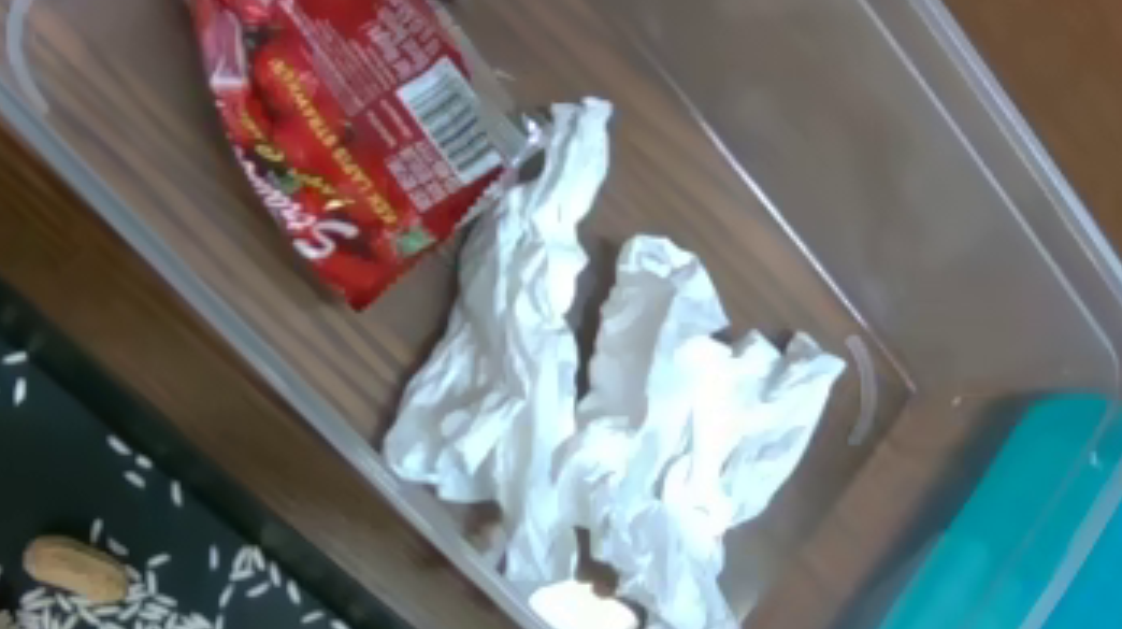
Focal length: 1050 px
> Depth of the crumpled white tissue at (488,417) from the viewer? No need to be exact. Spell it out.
two hundred ninety-seven millimetres
